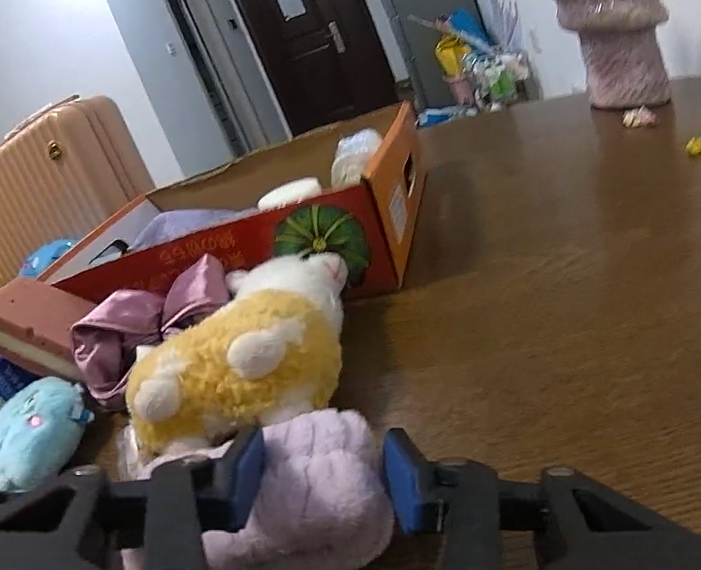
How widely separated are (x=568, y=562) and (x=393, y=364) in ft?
0.57

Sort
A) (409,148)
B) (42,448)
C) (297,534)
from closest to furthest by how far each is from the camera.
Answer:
1. (297,534)
2. (42,448)
3. (409,148)

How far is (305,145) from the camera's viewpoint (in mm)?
473

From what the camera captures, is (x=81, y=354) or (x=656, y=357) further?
(x=81, y=354)

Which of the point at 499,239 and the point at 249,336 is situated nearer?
the point at 249,336

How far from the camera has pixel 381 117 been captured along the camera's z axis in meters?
0.45

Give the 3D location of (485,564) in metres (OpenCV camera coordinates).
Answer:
(0.019, 0.039, 0.059)

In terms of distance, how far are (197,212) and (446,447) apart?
15.99 inches

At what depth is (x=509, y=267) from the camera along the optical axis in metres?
0.27

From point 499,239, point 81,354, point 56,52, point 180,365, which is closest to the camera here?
point 180,365

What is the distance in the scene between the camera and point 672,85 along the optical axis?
0.51 meters

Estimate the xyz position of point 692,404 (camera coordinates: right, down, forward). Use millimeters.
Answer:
(125, 40, 145)

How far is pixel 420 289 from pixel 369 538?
0.18m

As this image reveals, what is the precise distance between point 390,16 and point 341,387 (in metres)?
2.98

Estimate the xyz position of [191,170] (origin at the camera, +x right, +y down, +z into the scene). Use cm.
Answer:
(-98.5, -72.6, 292.5)

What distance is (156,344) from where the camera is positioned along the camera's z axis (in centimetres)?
27.7

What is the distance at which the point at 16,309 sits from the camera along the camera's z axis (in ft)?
0.91

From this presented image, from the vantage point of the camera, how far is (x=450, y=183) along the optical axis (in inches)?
16.44

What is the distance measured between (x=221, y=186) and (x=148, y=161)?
2579 millimetres

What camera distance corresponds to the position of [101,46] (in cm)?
240.9

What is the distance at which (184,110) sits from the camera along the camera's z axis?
117.17 inches

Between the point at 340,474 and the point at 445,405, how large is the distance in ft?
0.27

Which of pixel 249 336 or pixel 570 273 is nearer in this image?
pixel 249 336
